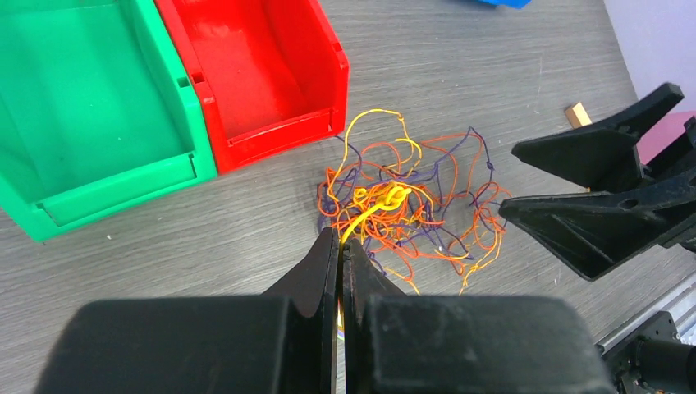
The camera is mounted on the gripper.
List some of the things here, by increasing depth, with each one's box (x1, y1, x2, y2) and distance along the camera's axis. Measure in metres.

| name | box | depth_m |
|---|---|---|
| green plastic bin | [0, 0, 217, 241] | 0.274 |
| red plastic bin | [155, 0, 349, 174] | 0.337 |

